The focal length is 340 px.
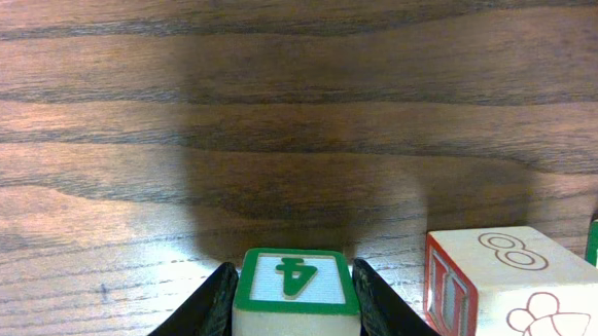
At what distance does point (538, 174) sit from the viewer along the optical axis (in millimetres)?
98

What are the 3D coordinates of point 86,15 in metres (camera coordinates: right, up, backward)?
(-0.056, 0.040, -0.086)

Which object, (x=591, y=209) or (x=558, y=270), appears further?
(x=591, y=209)

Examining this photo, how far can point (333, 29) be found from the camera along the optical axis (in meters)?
0.088

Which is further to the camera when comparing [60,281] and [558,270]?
[60,281]

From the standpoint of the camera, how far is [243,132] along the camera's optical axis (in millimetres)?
94

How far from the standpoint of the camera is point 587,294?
0.074 meters

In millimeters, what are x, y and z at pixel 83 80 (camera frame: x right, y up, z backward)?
(-60, 24, -90)

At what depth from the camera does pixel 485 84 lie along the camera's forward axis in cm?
9.2

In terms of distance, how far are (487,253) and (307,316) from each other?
0.050m

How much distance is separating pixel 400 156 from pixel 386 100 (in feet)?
0.055

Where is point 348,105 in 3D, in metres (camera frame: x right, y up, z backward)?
(0.014, 0.017, -0.093)

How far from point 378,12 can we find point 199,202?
0.073 m

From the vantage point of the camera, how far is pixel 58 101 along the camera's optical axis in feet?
0.298

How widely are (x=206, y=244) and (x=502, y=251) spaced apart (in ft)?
0.271

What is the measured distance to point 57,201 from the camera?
0.321 feet

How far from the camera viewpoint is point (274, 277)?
0.278ft

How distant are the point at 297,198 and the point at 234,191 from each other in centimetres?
1.9

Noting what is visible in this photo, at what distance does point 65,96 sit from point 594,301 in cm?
14.0

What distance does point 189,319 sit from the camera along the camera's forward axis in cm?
6.3
